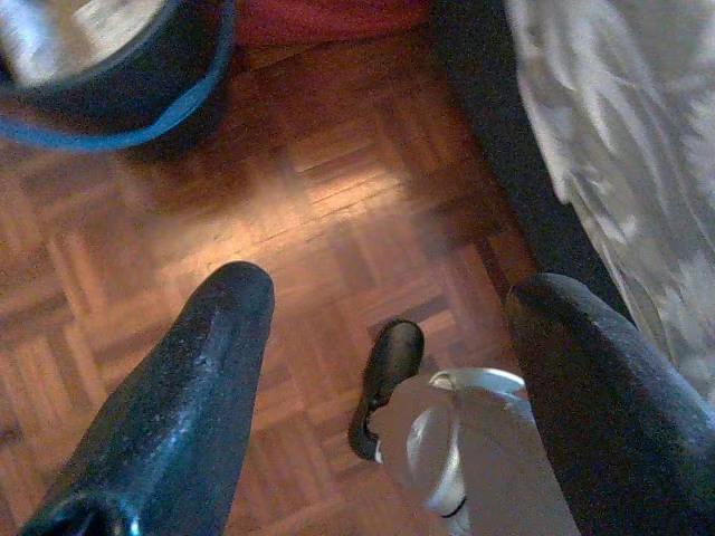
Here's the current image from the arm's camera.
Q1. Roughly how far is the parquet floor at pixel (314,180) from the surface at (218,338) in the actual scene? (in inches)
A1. about 24.3 in

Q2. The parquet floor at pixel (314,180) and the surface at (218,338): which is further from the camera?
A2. the parquet floor at pixel (314,180)

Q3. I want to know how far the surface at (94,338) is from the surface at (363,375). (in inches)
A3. about 15.4 in

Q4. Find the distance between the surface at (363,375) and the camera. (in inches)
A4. about 25.7 in

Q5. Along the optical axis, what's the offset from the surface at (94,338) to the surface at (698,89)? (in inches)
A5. about -13.0 in

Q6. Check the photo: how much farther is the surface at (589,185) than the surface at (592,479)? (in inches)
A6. about 15.5 in

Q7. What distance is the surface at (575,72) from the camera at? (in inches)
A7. about 15.9 in

